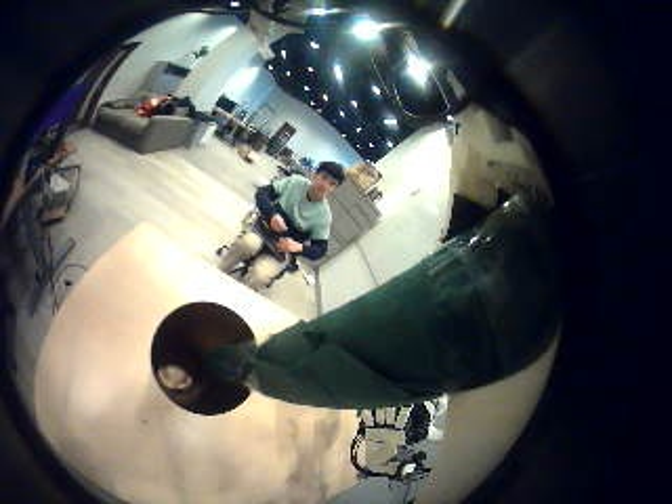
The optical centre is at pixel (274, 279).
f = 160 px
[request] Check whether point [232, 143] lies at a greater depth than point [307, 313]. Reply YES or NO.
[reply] YES
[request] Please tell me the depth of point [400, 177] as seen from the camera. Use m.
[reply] 1.85
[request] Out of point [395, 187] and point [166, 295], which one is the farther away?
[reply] point [395, 187]
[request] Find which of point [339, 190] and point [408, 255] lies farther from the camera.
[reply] point [339, 190]
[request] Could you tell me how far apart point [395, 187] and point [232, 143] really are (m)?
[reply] 5.03
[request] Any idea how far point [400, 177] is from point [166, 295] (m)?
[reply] 3.23
